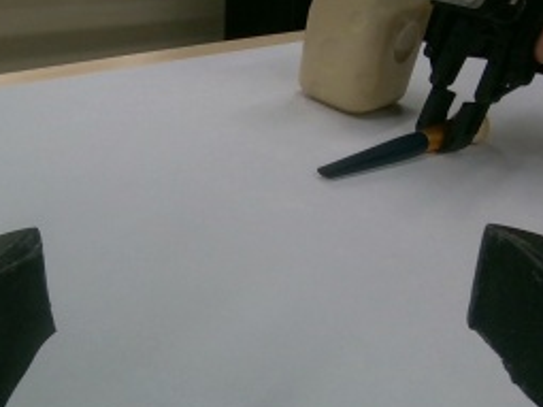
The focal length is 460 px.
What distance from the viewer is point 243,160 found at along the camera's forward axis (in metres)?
0.325

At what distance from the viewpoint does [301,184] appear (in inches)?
12.21

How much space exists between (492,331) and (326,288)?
141 millimetres

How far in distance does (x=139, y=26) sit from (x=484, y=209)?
1544mm

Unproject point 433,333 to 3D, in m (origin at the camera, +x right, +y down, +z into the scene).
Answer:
(0.072, 0.059, 0.218)

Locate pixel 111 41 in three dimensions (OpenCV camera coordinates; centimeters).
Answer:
(-55.1, -55.9, 155.1)

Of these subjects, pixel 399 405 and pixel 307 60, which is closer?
pixel 399 405

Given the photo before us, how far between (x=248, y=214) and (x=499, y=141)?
25.4 cm

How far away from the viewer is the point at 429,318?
22.5 cm

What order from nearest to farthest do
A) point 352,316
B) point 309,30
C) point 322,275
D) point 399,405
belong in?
point 399,405
point 352,316
point 322,275
point 309,30

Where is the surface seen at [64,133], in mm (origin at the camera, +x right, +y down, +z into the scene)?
(-151, -52, 323)

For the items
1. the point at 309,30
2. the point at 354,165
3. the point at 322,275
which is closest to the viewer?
the point at 322,275

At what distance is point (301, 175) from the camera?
1.047 feet

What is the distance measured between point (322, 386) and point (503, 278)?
0.374ft

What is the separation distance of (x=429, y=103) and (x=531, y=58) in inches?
2.89

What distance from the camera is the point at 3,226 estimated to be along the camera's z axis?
9.04 inches

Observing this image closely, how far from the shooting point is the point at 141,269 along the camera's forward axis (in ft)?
0.722

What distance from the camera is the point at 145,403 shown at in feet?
0.536

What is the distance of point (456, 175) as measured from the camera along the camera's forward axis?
0.350 metres

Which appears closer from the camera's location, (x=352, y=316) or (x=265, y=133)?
(x=352, y=316)

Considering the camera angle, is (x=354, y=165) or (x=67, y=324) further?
(x=354, y=165)

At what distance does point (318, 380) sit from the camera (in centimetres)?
18.6

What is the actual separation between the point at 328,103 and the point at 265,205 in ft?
0.584
